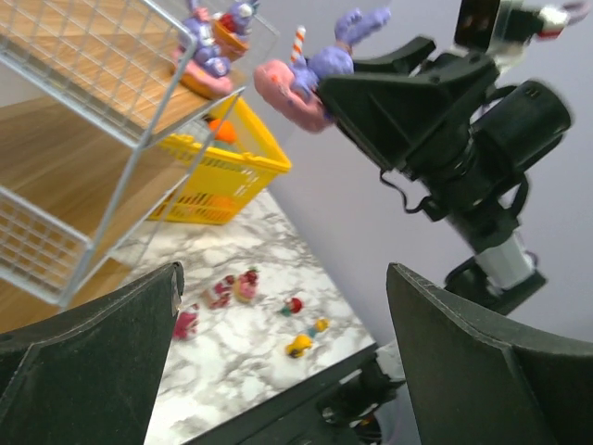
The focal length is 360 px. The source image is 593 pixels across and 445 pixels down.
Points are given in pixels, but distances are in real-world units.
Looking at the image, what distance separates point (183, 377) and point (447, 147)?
52.7 cm

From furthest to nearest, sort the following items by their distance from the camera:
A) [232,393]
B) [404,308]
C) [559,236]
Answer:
[559,236] → [232,393] → [404,308]

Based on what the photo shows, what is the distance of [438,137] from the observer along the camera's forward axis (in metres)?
0.271

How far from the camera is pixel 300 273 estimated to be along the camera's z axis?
1024 millimetres

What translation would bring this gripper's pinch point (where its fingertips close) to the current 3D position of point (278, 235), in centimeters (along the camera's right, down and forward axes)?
(-5.5, 0.8, 94.8)

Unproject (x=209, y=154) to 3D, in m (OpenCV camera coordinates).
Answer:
(-0.168, -0.137, 0.686)

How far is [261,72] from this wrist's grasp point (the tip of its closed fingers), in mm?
145

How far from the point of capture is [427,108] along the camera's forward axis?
25.2 centimetres

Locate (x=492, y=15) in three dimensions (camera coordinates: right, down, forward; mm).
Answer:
(147, -161, 273)

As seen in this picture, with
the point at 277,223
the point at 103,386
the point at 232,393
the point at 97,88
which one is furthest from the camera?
the point at 277,223

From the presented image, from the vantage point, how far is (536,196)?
0.847m

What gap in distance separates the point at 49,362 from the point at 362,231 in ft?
3.461

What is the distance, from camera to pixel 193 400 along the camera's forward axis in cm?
56.9

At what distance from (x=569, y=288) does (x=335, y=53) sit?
0.852 m

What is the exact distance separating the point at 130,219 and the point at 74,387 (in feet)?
1.162

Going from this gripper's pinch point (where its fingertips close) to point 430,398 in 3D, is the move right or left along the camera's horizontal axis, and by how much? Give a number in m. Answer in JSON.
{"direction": "right", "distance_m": 0.044}

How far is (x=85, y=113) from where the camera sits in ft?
0.728

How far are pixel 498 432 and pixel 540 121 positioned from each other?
322mm

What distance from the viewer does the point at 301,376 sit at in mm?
749

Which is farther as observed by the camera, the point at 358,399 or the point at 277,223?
the point at 277,223

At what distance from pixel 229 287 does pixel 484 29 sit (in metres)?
0.598

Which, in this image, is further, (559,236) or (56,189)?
(559,236)

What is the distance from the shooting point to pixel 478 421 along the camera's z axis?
0.075 m

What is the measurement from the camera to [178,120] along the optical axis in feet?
0.887

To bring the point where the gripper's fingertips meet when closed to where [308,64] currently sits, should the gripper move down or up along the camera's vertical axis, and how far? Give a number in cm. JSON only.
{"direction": "up", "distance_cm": 12.9}

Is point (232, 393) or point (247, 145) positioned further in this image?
point (247, 145)

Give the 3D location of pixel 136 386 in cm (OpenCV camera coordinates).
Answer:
(-4.9, 4.8, 10.8)
